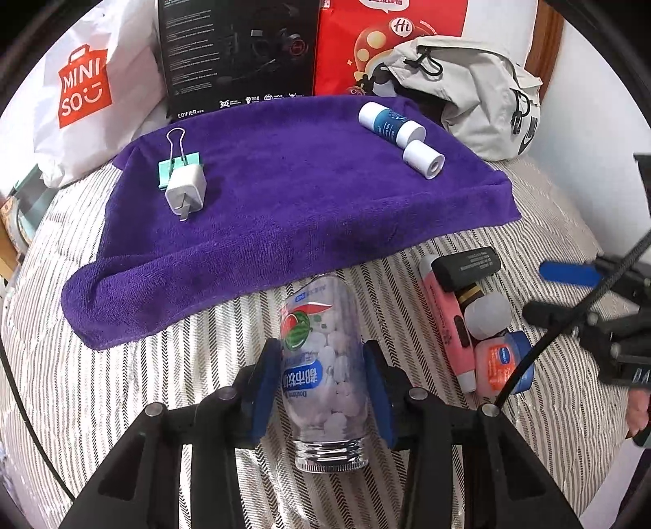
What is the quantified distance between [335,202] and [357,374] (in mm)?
128

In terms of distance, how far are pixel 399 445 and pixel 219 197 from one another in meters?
0.194

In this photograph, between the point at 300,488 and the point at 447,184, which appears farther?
the point at 447,184

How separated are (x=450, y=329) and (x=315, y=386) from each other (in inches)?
3.18

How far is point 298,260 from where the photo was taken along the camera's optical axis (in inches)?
5.25

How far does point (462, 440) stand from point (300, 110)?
0.318 meters

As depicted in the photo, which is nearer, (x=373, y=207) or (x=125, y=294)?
(x=125, y=294)

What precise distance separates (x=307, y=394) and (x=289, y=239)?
0.074 metres

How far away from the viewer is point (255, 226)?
0.164 m

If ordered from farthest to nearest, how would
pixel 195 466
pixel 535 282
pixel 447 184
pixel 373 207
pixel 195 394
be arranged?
pixel 447 184
pixel 535 282
pixel 373 207
pixel 195 394
pixel 195 466

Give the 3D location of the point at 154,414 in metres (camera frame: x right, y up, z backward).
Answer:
(-0.055, -0.044, -0.060)

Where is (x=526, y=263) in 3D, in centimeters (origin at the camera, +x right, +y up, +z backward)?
(19.0, 1.8, -17.4)

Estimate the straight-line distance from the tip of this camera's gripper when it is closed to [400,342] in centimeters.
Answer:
4.4

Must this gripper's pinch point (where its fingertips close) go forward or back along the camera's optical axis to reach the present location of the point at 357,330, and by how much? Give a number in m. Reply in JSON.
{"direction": "back", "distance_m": 0.024}

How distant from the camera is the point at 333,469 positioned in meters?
0.079

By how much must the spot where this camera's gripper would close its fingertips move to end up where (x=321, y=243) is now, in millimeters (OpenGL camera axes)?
(0, 55, -2)

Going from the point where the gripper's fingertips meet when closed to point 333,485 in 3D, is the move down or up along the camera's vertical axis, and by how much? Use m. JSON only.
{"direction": "down", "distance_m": 0.061}

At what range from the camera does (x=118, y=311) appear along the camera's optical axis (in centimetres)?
9.8

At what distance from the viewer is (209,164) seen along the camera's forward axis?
0.202 m

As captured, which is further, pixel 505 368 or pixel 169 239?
pixel 169 239

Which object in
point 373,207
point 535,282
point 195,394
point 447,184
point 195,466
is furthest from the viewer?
point 447,184

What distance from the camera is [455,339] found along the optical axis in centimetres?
11.8

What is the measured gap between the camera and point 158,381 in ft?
0.357

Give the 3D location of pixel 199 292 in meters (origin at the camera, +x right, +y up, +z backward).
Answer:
(-0.065, -0.006, -0.122)

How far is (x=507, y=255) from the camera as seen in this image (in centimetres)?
17.6

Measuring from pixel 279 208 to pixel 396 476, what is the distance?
183mm

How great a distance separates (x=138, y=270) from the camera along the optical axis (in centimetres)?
10.1
